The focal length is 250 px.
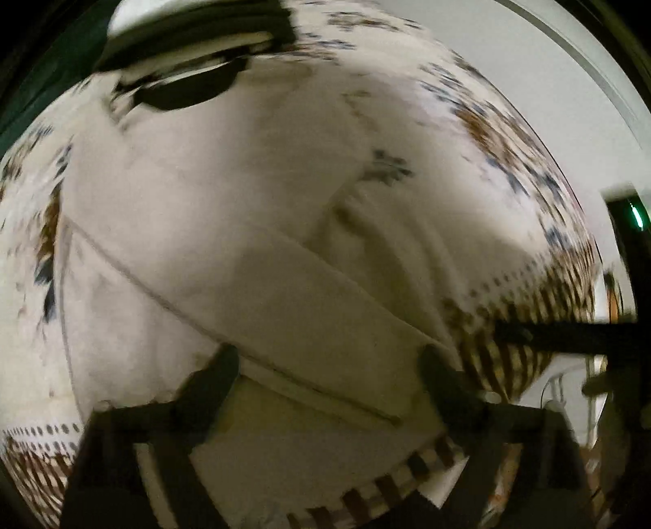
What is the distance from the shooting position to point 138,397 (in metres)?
0.10

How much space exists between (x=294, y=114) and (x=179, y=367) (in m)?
0.21

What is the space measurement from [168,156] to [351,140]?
151 millimetres

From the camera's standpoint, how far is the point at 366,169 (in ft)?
0.60

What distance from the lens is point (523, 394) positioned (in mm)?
151

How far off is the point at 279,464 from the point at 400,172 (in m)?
0.22

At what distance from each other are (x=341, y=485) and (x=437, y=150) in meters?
0.29

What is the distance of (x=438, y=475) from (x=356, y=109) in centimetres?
32.2

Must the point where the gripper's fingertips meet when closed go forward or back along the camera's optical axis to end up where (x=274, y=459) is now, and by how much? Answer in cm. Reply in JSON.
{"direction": "back", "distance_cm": 2.3}

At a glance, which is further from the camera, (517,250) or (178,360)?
(517,250)

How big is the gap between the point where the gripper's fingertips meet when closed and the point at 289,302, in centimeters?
2.8

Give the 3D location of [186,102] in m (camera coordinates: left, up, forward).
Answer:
(0.139, 0.170, 0.172)

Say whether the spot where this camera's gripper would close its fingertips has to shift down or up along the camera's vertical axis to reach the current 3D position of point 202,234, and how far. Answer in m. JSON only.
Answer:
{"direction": "up", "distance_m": 0.059}

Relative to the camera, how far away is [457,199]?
194 mm

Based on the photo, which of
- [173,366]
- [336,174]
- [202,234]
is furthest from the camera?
[336,174]

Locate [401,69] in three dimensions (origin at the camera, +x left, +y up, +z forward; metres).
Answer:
(-0.118, 0.328, 0.285)

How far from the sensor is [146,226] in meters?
0.13

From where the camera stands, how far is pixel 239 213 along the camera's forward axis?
0.15 metres

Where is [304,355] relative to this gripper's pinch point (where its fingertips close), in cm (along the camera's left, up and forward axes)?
(1.2, -0.8, -0.3)

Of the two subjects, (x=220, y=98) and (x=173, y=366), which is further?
(x=220, y=98)

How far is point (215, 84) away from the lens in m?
0.19

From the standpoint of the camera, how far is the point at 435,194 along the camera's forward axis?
0.619 feet

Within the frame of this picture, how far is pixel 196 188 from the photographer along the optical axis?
0.476 ft

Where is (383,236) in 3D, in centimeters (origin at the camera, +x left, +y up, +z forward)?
(-3.7, 2.6, 16.4)

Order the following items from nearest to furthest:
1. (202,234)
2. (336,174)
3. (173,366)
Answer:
(173,366), (202,234), (336,174)

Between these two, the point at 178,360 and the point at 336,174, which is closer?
the point at 178,360

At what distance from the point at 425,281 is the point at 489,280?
68mm
